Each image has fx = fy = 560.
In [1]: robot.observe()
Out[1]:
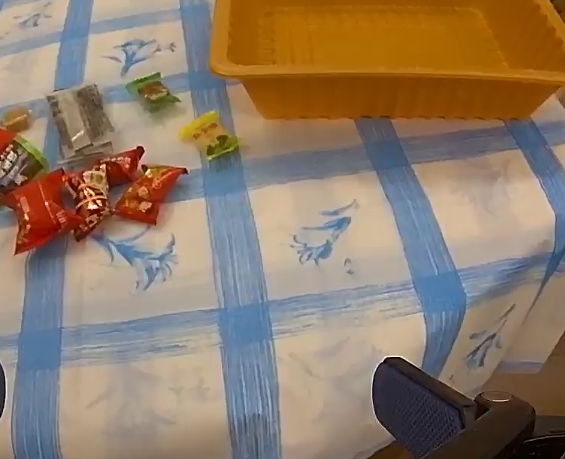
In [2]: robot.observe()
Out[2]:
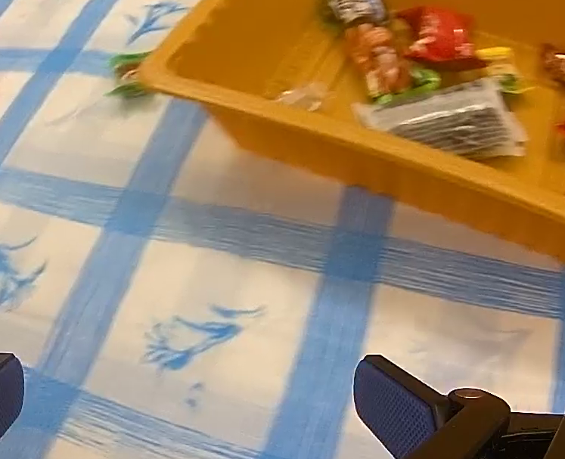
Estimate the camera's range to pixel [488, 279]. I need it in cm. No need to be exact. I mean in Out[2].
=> 26 centimetres
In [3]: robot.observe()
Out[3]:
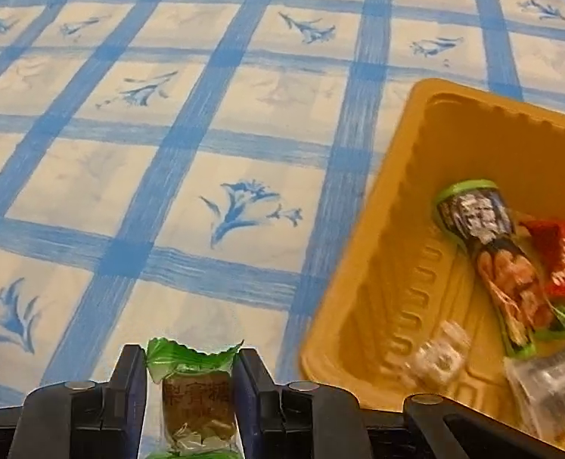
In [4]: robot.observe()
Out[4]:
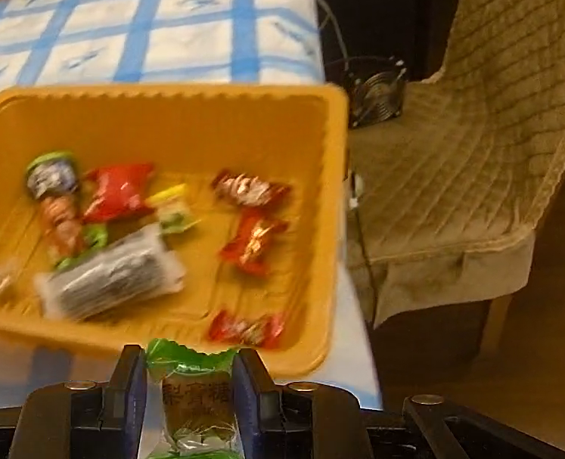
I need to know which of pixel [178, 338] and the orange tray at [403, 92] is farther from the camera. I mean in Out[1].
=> The orange tray at [403, 92]
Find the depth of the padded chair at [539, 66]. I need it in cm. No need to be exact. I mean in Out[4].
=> 74 centimetres
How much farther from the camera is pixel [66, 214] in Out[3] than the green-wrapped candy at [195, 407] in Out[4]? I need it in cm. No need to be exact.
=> 24 centimetres
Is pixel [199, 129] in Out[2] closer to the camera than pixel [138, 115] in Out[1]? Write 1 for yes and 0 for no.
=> 1
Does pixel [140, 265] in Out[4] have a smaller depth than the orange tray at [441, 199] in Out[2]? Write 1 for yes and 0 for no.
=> 0
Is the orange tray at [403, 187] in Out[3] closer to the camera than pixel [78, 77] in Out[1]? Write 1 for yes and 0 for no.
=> 1
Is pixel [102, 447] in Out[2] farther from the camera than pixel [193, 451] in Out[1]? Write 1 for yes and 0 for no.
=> 0
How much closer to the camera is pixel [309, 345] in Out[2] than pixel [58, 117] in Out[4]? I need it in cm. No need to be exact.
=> 16 centimetres
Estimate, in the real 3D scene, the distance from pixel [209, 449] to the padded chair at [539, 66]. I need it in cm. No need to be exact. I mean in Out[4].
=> 78 centimetres
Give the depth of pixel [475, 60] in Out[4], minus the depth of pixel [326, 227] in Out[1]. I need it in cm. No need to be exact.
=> 58 centimetres
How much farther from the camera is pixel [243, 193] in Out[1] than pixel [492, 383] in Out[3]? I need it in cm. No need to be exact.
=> 10 centimetres
